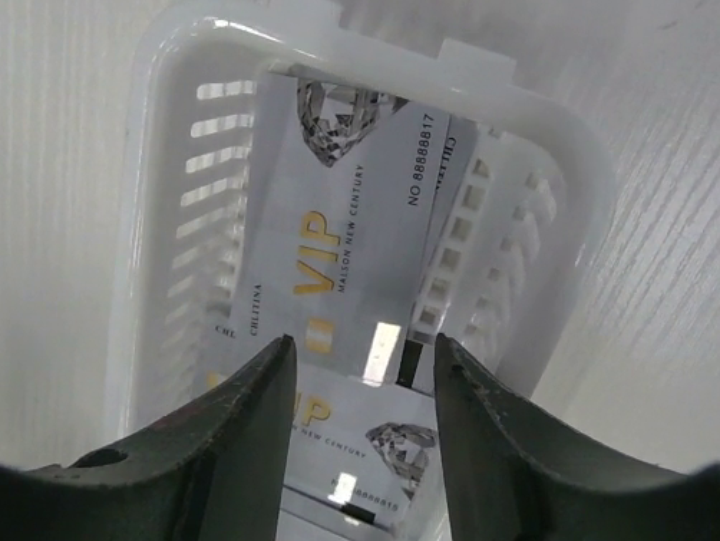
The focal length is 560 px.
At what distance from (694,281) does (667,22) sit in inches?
2.61

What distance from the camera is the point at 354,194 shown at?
146 millimetres

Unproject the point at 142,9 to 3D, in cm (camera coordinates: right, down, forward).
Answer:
(-6.0, -7.3, 15.7)

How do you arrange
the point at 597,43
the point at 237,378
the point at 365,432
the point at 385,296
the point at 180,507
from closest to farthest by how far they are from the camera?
the point at 180,507 < the point at 237,378 < the point at 597,43 < the point at 385,296 < the point at 365,432

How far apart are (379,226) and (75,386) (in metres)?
0.15

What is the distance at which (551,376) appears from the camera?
0.17m

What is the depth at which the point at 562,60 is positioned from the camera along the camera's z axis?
0.13m

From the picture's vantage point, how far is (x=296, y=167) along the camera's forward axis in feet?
0.48

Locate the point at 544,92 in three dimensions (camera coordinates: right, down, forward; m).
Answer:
(0.046, -0.044, 0.138)

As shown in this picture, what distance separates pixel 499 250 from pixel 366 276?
0.119 feet

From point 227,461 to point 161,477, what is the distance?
20mm

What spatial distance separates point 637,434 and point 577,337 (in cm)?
3.8

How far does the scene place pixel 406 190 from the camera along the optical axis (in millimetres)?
142

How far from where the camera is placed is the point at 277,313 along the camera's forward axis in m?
0.17

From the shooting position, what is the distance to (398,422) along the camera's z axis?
17.7 cm

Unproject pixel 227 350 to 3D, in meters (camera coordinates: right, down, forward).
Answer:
(-0.042, 0.026, 0.181)

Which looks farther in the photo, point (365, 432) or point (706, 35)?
point (365, 432)

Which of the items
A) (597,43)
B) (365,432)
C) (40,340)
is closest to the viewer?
(597,43)

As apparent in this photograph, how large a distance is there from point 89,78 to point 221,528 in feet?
0.48

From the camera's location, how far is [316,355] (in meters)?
0.17

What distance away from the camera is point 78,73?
171 mm

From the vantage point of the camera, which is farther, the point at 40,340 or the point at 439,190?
the point at 40,340

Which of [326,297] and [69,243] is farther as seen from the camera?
[69,243]
